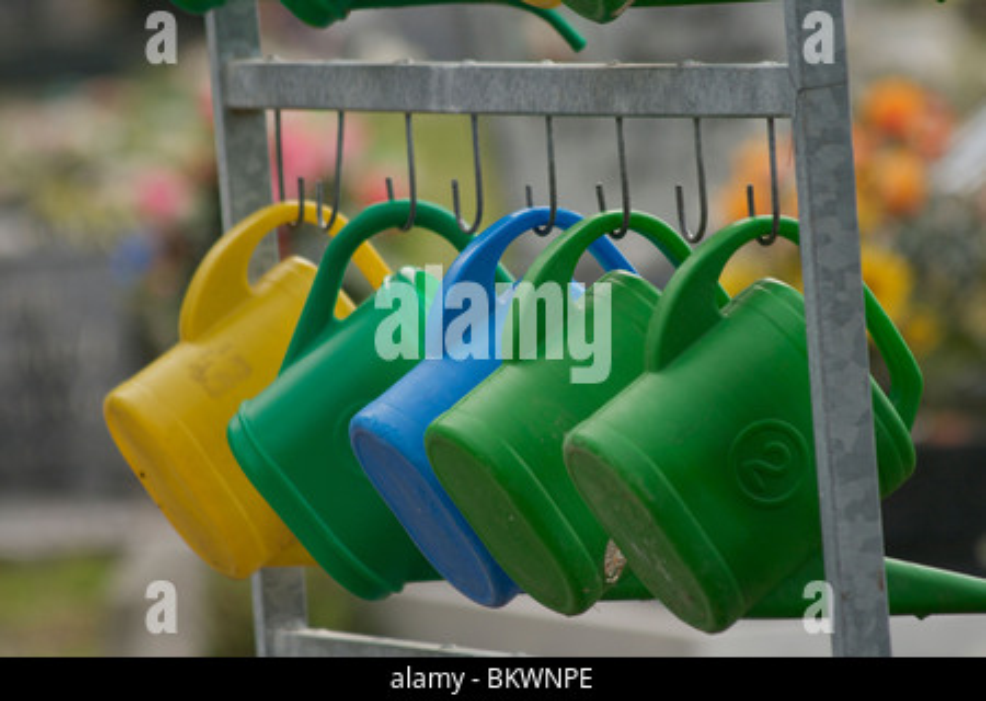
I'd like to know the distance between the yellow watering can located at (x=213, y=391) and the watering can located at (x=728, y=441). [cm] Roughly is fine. 72cm
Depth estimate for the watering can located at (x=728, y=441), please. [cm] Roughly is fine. 249cm
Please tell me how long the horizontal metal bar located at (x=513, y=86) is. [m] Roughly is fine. 0.56m
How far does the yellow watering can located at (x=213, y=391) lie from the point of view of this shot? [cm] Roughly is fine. 300cm
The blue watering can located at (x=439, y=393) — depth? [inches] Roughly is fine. 106in
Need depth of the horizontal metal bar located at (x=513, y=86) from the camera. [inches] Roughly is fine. 109in
